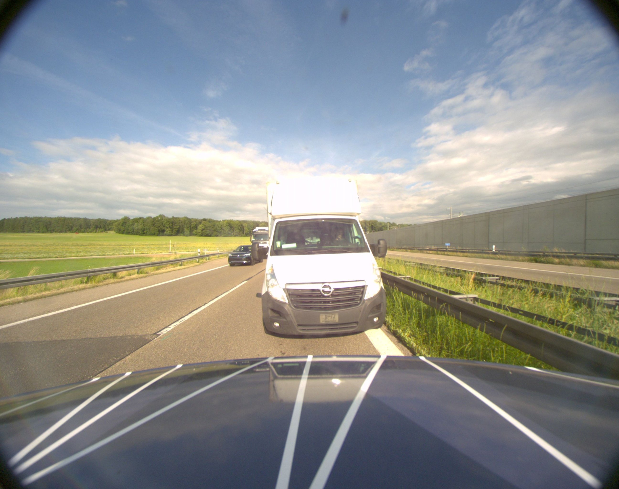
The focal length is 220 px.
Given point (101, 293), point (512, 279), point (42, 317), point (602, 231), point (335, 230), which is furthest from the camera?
point (602, 231)

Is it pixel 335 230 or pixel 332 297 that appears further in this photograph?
pixel 335 230

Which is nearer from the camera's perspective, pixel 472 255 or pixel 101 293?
pixel 101 293

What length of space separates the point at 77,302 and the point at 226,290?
184 inches

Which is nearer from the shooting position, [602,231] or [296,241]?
[296,241]

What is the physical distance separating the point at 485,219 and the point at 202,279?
35.6 meters

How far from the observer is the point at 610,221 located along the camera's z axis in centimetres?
1761

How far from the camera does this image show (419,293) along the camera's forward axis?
453cm

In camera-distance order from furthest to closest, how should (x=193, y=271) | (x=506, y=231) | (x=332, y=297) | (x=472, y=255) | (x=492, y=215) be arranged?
1. (x=492, y=215)
2. (x=506, y=231)
3. (x=472, y=255)
4. (x=193, y=271)
5. (x=332, y=297)

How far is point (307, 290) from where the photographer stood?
3.04m

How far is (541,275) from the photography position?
10.9m

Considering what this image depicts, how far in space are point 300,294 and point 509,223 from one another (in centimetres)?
3395

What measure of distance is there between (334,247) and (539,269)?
1604cm

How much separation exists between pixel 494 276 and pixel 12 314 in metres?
18.0

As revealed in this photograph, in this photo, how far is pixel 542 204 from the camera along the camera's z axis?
2275cm

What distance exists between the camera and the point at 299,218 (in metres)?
4.32

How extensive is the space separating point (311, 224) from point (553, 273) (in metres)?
15.2

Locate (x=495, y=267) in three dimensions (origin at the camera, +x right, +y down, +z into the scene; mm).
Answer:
(12368, 1372, 14524)

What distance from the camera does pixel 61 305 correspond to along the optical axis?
22.6ft

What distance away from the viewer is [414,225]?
4957 centimetres

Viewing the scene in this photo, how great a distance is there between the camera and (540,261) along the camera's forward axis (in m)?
17.2

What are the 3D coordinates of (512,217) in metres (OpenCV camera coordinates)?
(24.17, -3.50, 26.09)

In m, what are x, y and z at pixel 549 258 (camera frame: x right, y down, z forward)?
(18.19, 0.91, 16.53)
